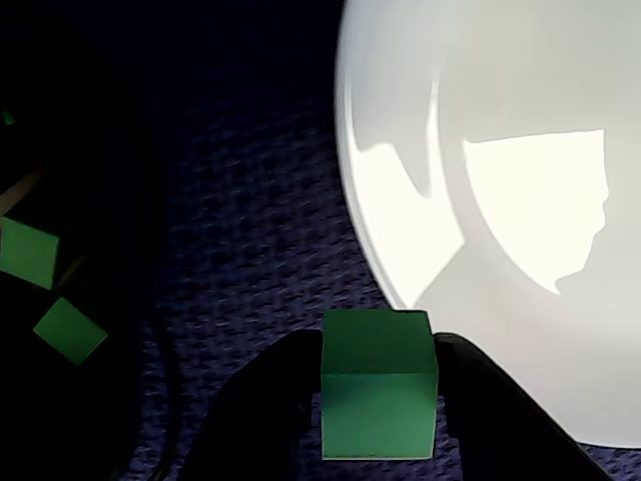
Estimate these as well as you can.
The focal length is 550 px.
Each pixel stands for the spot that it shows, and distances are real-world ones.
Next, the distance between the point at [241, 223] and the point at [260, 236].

0.008 m

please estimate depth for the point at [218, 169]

0.179 m

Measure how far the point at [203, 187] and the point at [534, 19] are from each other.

0.129 m

